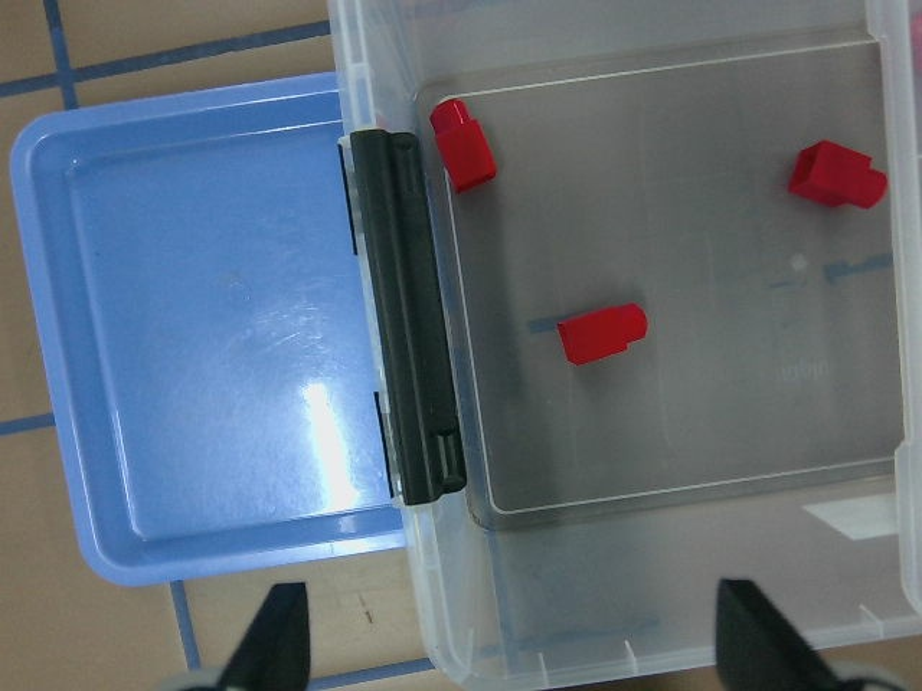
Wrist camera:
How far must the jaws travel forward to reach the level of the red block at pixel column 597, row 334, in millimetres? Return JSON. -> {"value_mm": 305}
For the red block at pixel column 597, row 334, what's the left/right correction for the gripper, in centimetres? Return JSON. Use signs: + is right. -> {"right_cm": 7.9}
